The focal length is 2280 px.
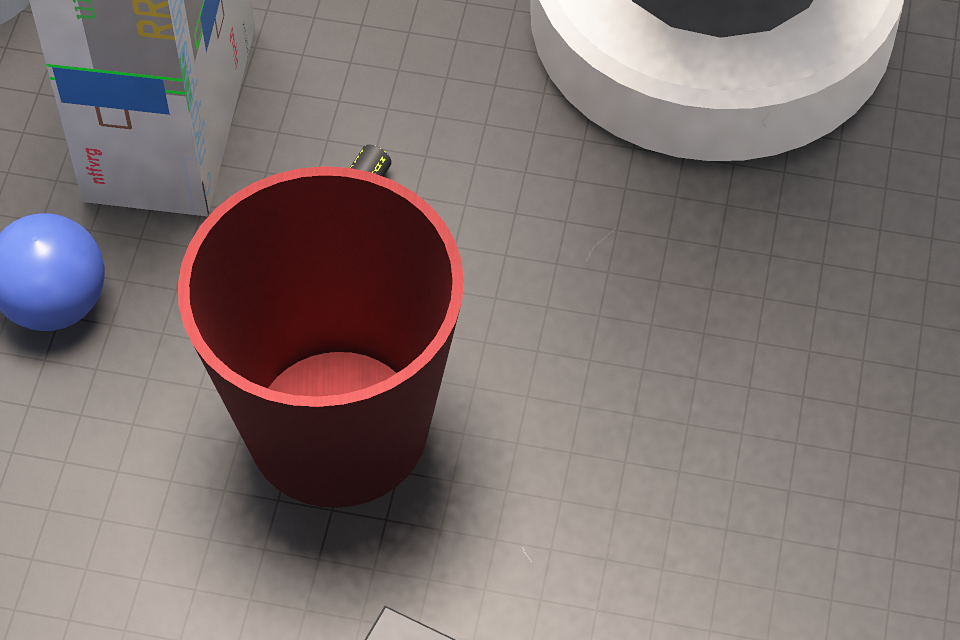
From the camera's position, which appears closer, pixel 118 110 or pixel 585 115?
pixel 118 110

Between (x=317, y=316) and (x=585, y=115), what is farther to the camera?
(x=585, y=115)

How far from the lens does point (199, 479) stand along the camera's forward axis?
664 millimetres

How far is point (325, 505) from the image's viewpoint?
657 mm

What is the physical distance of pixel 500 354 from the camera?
0.69 m

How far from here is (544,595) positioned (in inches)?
25.33

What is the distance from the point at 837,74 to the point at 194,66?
0.645 ft

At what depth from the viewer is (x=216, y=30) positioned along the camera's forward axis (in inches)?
27.22

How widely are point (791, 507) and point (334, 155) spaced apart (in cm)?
18.6

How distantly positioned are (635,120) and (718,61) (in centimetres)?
3.2

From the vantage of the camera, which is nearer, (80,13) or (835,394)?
(80,13)

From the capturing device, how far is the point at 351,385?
26.59 inches

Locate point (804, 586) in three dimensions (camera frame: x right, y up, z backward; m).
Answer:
(0.092, -0.075, -0.645)

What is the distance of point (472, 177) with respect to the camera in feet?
2.36

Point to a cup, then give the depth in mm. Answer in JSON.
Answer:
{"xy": [325, 326], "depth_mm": 672}

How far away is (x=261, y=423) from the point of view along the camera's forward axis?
0.61 m

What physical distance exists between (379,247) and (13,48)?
0.18 m

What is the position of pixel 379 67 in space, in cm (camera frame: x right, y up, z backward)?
(-3.3, 8.3, -74.4)
